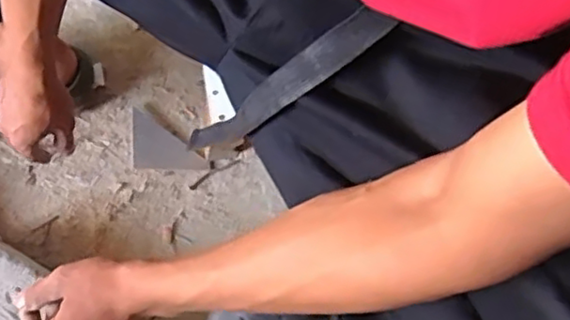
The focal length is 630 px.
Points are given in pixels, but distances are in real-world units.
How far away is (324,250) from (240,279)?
0.226 ft

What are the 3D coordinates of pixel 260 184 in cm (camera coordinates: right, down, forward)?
(-3.4, 3.0, 80.5)

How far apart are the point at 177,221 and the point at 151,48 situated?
0.757 ft

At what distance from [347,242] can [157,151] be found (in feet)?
1.57

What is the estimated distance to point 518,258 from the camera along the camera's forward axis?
32.8 centimetres

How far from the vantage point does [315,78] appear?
0.43 m

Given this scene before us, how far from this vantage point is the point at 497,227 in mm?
317

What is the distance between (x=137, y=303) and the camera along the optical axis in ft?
1.54

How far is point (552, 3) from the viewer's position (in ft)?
0.94

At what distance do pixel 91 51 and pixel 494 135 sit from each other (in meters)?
0.62

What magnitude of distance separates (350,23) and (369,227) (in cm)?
12.8

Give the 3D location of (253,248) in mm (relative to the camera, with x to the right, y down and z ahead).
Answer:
(-22, 56, 410)

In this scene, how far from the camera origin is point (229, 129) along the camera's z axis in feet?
1.72

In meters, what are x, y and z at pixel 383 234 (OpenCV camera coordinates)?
(0.049, 0.039, 0.351)

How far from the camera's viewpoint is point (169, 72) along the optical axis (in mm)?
813

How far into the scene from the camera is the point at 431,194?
346 mm

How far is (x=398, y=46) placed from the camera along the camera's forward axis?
0.44 meters

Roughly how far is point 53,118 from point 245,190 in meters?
0.29
